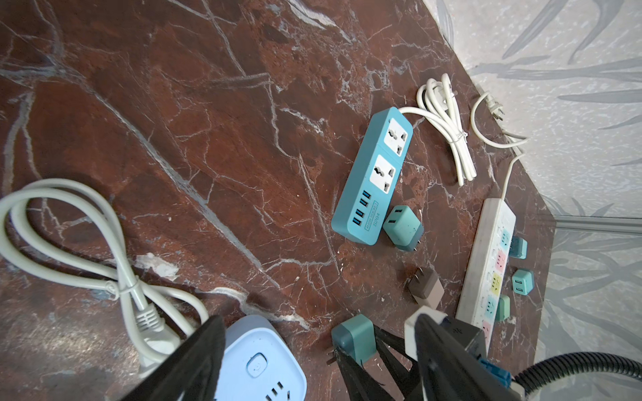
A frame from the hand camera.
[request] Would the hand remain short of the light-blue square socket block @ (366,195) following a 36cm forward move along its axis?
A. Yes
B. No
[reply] B
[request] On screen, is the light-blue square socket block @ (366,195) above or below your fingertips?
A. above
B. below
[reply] A
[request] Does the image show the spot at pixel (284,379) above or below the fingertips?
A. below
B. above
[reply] A
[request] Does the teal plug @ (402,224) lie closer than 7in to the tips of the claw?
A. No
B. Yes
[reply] A
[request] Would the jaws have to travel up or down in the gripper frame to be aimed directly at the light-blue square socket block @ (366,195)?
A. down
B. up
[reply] A
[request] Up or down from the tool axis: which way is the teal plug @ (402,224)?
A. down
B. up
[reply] A
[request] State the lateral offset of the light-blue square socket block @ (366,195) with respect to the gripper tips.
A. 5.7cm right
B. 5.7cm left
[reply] A
